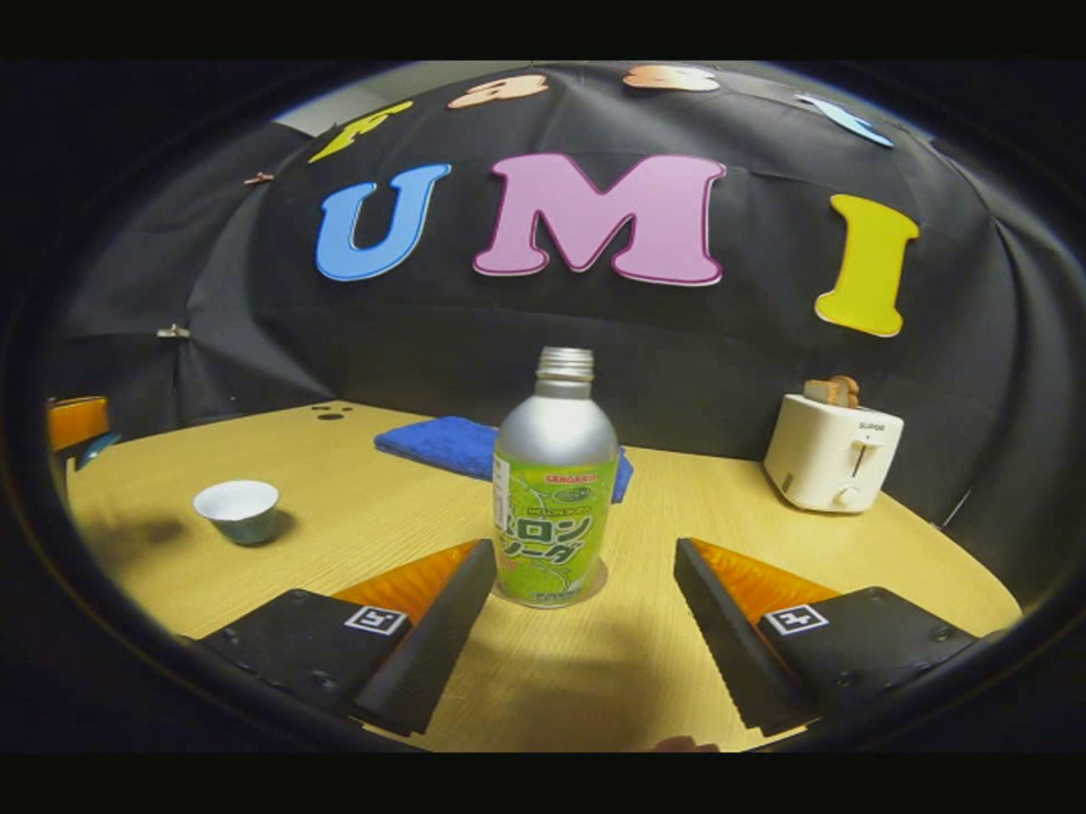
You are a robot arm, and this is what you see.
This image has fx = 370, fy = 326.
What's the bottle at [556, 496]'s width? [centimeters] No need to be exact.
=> Somewhere near 6 centimeters.
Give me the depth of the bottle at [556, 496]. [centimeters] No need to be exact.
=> Around 18 centimeters.
